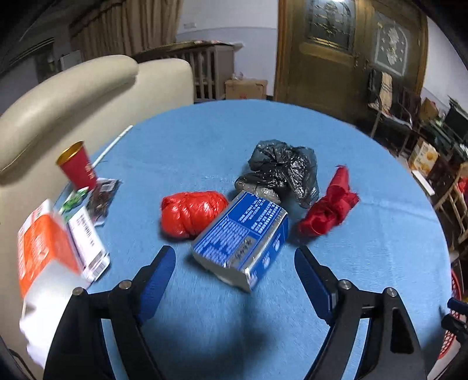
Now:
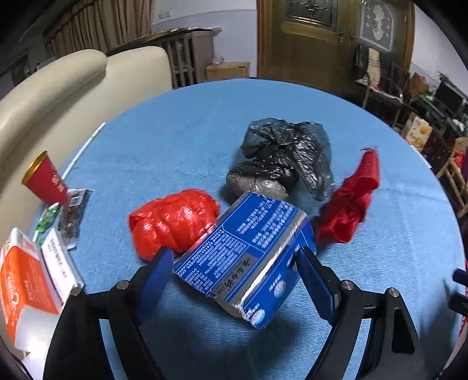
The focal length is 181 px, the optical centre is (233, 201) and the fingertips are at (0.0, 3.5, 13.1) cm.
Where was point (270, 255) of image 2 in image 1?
[264, 238]
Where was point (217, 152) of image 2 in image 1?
[230, 163]
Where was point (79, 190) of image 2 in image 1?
[110, 179]
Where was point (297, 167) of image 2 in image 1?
[289, 181]
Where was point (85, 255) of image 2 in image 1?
[112, 231]
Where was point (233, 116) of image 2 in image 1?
[245, 133]
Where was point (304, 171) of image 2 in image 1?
[294, 184]
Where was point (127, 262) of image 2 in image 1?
[152, 238]
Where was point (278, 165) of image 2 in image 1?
[274, 178]
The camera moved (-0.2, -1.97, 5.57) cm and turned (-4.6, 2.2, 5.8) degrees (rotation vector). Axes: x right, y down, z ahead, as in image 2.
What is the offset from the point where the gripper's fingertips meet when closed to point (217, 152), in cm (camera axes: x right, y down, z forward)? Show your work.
Match in image 1: (230, 163)
Lens distortion: small
Without the rotation = (230, 163) rotated by (4.6, -2.2, -5.8) degrees = (218, 148)
Shift in y = 148 - 152 = -4 px, too small to triangulate
Depth by eye: about 23.7 cm
Right of the camera: about -2.2 cm
Down from the camera: about -6.6 cm
Offset = (right, down, depth) - fingertips = (-2.2, -6.6, 23.7) - (0.0, 3.5, 13.1) = (-2.2, -10.1, 10.6) cm
Would closing now pinch that exact spot? no
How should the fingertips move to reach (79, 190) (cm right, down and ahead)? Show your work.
Match in image 1: (110, 179)
Lens distortion: too large to triangulate
Depth by eye: about 19.6 cm
Right of the camera: about -22.8 cm
Down from the camera: about -1.6 cm
Offset = (right, down, depth) - fingertips = (-22.8, -1.6, 19.6) - (0.0, 3.5, 13.1) = (-22.8, -5.1, 6.5) cm
Would closing now pinch that exact spot? no
